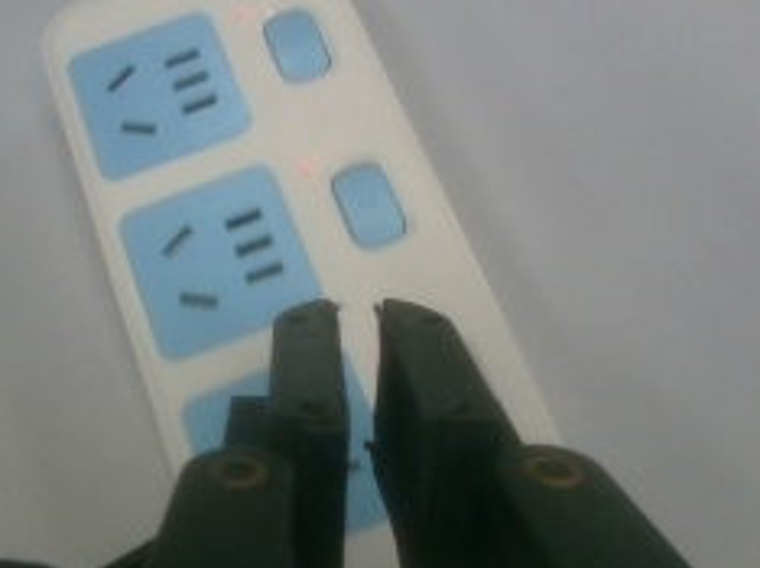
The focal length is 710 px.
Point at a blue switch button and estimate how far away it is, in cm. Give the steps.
Pixel: (293, 34)
Opposite edges: (273, 58), (319, 34)
Size in the image = √((319 − 273)² + (58 − 34)²) = 52 px
Physical size ≈ 1.2 cm
Depth = focal length × physical size / size in the image = 710 × 1.2 / 52 = 16.4 cm
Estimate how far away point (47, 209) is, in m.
0.183
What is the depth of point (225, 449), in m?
0.073
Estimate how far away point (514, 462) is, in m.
0.072
